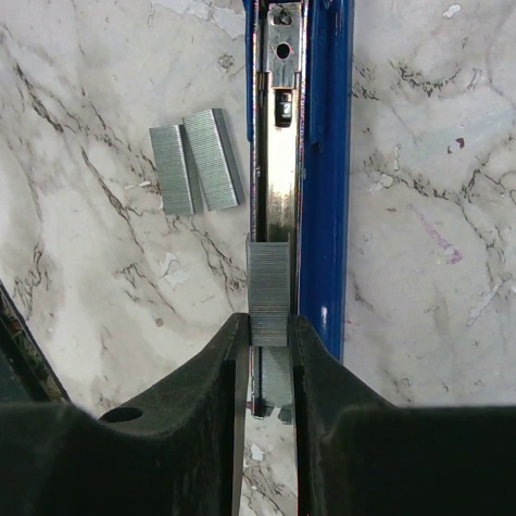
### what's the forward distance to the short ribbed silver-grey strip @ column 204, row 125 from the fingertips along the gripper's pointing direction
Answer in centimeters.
The approach depth from the fingertips to the short ribbed silver-grey strip @ column 204, row 125 is about 6.3 cm.

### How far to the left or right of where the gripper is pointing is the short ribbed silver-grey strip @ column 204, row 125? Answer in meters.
For the fingers to line up with the short ribbed silver-grey strip @ column 204, row 125, the hand should shift 0.025 m left.

